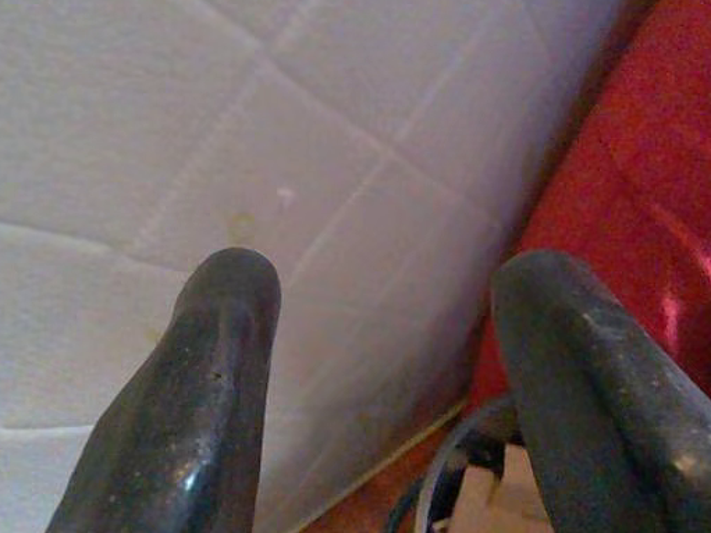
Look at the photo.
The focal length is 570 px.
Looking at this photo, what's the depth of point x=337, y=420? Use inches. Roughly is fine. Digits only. 20
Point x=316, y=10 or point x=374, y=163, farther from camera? point x=374, y=163
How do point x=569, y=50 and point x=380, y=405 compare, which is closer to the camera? point x=569, y=50
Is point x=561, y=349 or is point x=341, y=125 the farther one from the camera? point x=341, y=125
